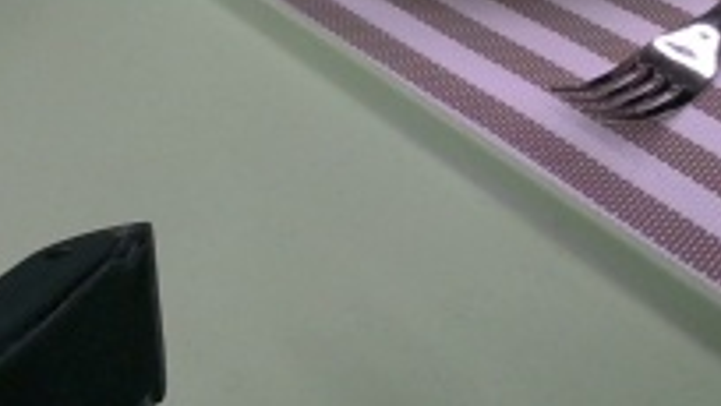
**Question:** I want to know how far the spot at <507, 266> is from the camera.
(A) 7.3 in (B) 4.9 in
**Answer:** A

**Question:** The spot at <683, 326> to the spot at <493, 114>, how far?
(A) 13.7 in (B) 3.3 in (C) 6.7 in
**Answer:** B

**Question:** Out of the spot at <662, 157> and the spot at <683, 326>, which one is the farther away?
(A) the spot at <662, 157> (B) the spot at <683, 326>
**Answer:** A

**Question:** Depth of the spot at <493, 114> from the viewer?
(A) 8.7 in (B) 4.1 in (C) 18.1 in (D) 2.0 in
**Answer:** A

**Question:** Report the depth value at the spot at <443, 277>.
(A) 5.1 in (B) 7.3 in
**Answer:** B

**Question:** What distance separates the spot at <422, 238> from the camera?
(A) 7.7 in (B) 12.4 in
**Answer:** A

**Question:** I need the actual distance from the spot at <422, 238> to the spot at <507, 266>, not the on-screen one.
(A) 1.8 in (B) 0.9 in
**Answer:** B

